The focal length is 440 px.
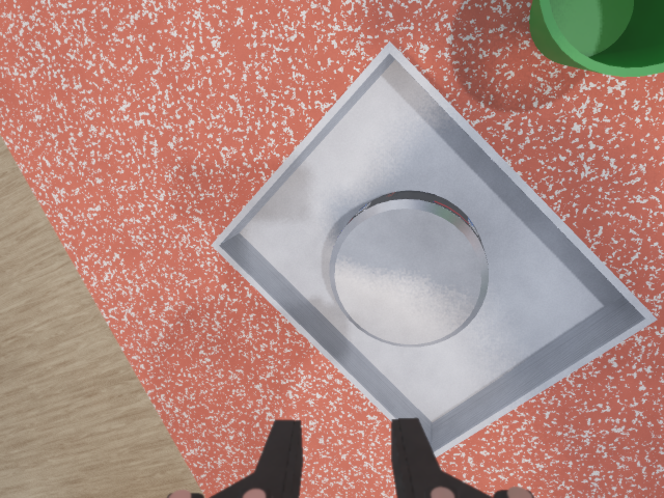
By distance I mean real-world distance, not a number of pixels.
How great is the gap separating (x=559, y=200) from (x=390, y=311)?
110 millimetres

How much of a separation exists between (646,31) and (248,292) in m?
0.26

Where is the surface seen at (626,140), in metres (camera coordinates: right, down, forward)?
(0.150, -0.055, 0.225)

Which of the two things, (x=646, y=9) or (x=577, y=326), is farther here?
(x=577, y=326)

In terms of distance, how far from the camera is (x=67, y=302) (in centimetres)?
119.6

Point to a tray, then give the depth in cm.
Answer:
[526, 254], 25.0 cm

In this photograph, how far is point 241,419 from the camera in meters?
0.34

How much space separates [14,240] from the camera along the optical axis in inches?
46.24

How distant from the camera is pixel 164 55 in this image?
267 mm

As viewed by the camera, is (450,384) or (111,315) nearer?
(450,384)

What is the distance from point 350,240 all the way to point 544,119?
11.9 cm

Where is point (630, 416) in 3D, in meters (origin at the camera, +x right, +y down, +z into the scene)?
(0.181, 0.102, 0.267)

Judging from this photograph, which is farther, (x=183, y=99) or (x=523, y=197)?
(x=183, y=99)

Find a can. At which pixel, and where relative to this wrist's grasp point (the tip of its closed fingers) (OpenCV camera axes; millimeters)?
(409, 269), offset (37, -41, 114)

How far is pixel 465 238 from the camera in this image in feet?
0.72

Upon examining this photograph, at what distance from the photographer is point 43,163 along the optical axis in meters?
0.31

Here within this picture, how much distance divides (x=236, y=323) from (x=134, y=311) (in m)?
0.08

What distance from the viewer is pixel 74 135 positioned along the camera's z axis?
298 millimetres

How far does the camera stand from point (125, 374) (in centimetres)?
122.5
